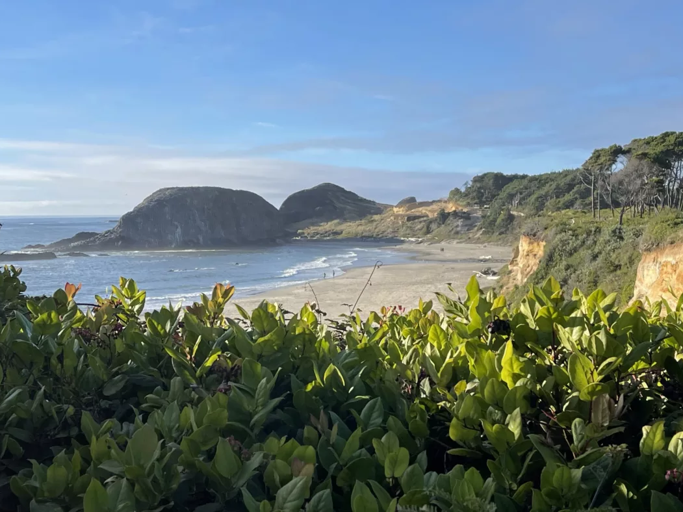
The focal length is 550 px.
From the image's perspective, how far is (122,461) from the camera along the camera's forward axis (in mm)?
1192

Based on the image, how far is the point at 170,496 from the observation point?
3.98 ft

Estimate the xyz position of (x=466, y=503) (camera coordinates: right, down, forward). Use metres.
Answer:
(0.24, 0.48, 1.08)

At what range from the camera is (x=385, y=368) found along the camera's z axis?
1.76m

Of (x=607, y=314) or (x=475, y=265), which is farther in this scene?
(x=475, y=265)

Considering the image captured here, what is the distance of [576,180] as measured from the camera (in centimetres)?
8014

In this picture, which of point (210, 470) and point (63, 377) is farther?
point (63, 377)

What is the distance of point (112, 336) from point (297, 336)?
784mm

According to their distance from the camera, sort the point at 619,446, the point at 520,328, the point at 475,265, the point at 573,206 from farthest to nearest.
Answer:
the point at 573,206, the point at 475,265, the point at 520,328, the point at 619,446

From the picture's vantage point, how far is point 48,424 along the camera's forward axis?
1.58m

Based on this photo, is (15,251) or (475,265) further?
(15,251)

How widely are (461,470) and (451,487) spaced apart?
5cm

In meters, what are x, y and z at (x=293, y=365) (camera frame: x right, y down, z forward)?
(-0.16, 0.37, 1.84)

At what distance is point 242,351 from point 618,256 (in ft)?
82.9

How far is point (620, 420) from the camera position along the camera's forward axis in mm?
1340

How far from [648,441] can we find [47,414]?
61.8 inches

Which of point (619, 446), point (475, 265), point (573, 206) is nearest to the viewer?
point (619, 446)

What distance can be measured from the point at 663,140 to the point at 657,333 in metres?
42.4

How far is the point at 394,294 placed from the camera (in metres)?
34.4

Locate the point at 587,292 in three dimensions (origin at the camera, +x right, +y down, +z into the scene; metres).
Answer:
(10.97, 1.61, 24.86)

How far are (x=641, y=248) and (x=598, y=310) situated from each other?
21.7 m

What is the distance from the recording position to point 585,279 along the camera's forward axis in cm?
2439

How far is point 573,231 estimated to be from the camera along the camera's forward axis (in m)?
28.2
